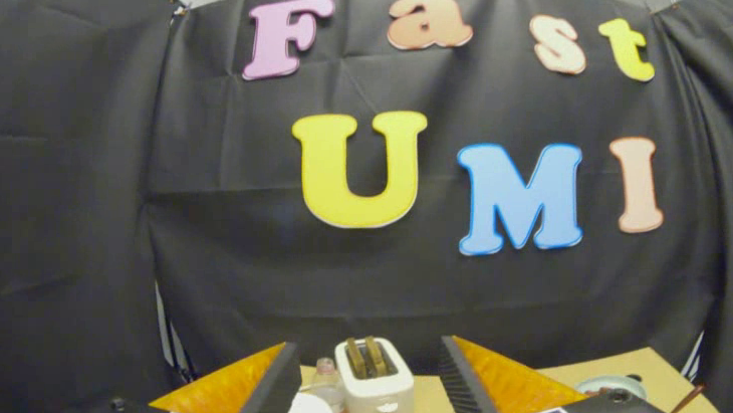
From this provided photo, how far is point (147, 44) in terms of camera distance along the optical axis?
29.26 inches

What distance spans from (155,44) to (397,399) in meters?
1.297

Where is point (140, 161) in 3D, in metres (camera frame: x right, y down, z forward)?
(-0.682, -0.152, 0.783)

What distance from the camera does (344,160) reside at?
77.1 centimetres

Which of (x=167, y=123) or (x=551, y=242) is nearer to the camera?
(x=551, y=242)

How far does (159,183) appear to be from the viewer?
2.675 feet

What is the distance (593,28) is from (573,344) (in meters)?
1.081

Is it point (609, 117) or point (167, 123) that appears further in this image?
point (167, 123)

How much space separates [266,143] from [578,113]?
33.08 inches

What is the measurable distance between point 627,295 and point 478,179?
0.629m

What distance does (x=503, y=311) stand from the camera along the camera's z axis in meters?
0.741

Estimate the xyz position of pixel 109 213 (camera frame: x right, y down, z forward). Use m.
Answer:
(-0.702, 0.025, 0.671)

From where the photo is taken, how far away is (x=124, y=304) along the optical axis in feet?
2.203

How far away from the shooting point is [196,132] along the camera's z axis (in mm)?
806

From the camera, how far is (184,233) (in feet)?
2.665

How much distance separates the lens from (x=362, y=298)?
2.556ft

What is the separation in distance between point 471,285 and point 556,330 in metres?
0.320

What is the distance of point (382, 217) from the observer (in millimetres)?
761

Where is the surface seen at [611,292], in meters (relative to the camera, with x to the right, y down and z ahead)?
(0.700, 0.284, 0.691)

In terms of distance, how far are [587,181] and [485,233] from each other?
1.088 ft
